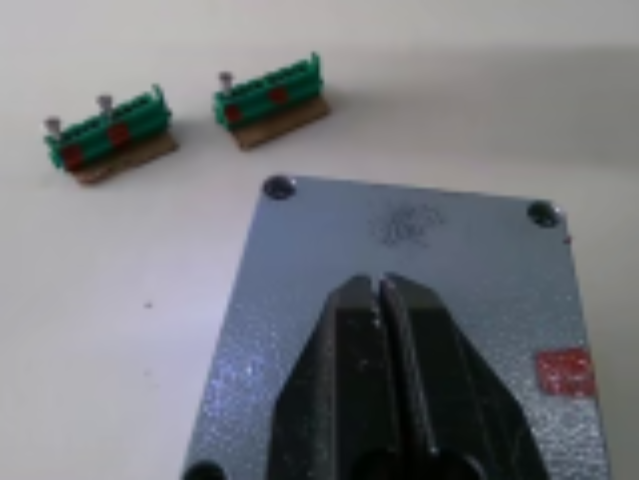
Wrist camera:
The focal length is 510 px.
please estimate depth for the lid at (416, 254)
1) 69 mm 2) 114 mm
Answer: 2) 114 mm
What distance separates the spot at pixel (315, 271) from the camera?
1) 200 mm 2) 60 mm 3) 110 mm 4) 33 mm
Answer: 3) 110 mm
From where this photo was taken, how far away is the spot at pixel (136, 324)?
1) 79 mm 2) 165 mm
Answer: 2) 165 mm
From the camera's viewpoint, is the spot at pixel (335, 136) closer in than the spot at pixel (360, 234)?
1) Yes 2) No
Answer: 2) No
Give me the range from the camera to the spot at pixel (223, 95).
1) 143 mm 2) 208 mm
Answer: 2) 208 mm
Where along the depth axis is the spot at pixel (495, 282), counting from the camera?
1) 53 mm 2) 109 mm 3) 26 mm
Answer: 2) 109 mm
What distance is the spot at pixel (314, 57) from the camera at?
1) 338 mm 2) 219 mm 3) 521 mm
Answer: 2) 219 mm
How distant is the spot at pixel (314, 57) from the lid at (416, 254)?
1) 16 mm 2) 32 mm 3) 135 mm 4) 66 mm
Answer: 3) 135 mm
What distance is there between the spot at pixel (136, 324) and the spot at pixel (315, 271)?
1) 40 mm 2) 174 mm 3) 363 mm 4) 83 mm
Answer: 4) 83 mm
